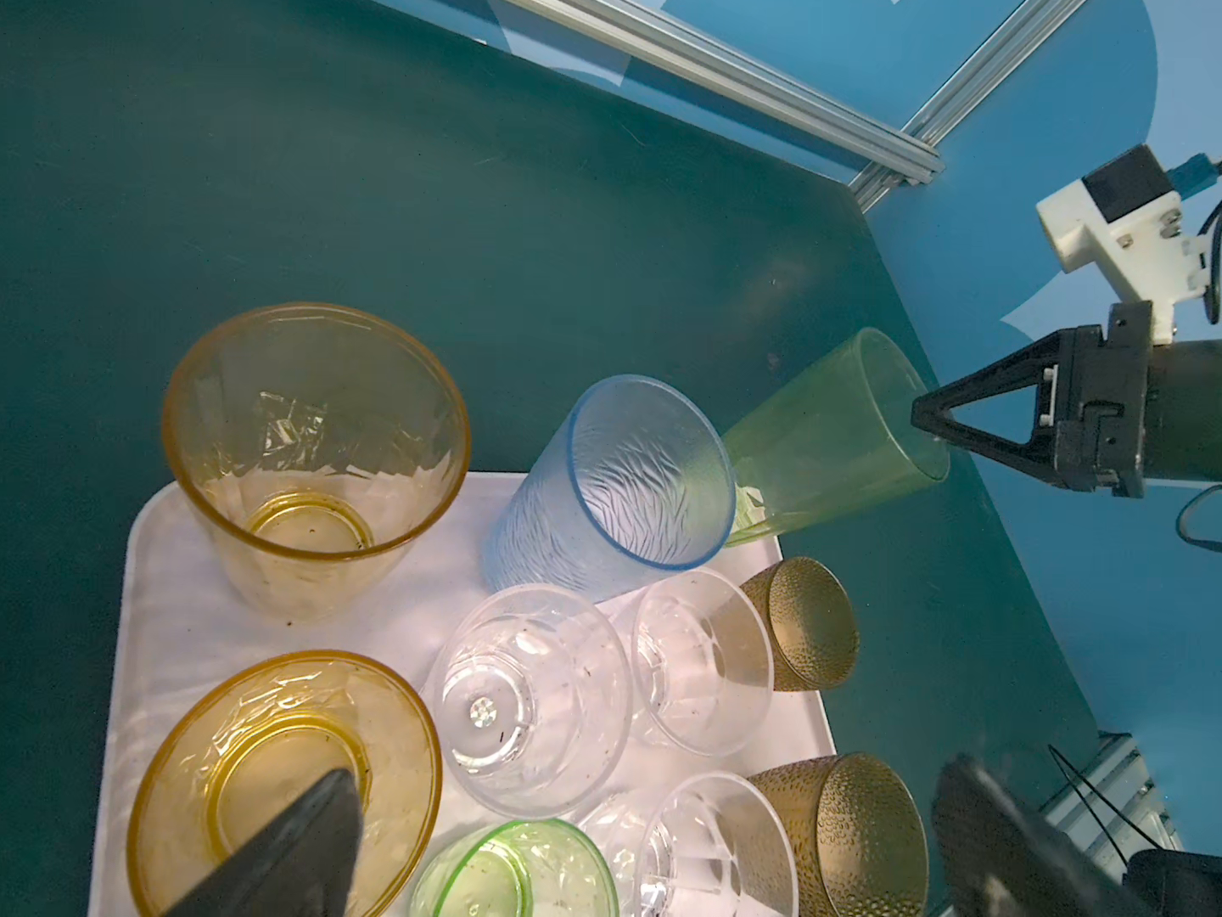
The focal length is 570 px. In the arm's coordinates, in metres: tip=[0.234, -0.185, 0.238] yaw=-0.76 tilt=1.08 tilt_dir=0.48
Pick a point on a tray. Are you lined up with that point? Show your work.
Tray: pixel (192, 635)
Going straight down, the gripper lands at: (438, 802)
Gap right in the image ≈ -0.090 m
Gap up in the image ≈ 0.057 m
Image right, in the arm's axes = (cos(yaw), sin(yaw)) = (cos(-0.76), sin(-0.76)) = (0.725, -0.689)
Image up, in the arm's axes = (-sin(yaw), cos(yaw)) = (0.689, 0.725)
Move = gap right × image right + gap up × image up = -0.090 × (0.725, -0.689) + 0.057 × (0.689, 0.725) = (-0.026, 0.103) m
Target = tip + move = (0.234, -0.185) + (-0.026, 0.103) = (0.208, -0.082) m
Length of the move = √((-0.026)² + 0.103²) = 0.106 m
Lined up (within 0.02 m)? 0.106 ≥ 0.02, so no
